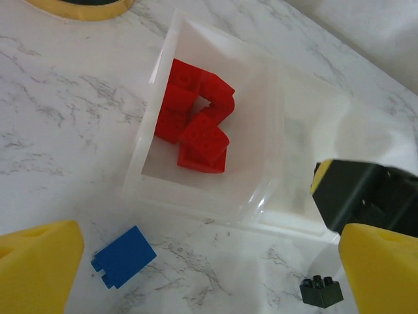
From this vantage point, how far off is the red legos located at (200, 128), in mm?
246
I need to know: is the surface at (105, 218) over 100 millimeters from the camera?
Yes.
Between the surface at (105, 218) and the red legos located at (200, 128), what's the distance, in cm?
12.2
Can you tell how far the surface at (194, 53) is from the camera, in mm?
272
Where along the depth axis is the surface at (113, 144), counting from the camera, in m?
0.259
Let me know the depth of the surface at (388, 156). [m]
0.374
